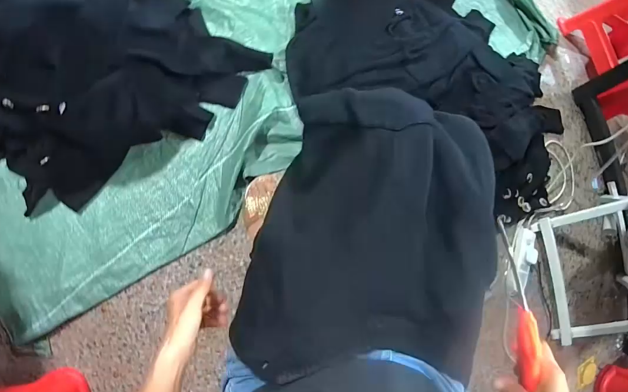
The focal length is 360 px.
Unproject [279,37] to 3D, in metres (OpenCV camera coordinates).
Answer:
(-0.074, -0.395, 0.831)

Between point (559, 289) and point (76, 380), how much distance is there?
48.78 inches

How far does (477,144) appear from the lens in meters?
0.435

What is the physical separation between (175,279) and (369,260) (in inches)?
20.33

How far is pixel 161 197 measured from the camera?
76.3cm

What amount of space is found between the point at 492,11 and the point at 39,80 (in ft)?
3.941

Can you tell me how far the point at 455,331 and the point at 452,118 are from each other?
27.4 centimetres

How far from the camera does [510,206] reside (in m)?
0.827

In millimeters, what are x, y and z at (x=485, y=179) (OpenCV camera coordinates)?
(223, -29, 435)

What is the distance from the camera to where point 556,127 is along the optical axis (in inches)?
36.08

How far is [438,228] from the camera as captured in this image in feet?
1.343

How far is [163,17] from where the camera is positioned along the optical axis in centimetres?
64.6

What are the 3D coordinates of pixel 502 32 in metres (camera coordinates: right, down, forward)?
(0.592, -0.527, 0.937)

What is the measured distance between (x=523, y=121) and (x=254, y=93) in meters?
0.658

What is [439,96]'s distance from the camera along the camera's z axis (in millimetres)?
812

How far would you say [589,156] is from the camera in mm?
930

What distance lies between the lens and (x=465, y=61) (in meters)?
0.822
